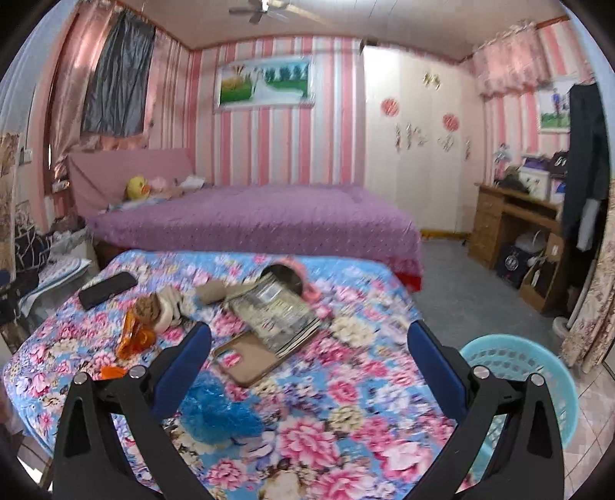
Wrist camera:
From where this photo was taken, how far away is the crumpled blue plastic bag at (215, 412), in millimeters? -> about 166 mm
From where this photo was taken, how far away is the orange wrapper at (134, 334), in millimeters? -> about 260 mm
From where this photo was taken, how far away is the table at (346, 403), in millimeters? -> about 213 mm
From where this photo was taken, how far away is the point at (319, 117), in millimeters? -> about 2632 mm
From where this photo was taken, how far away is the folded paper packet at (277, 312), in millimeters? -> about 345 mm
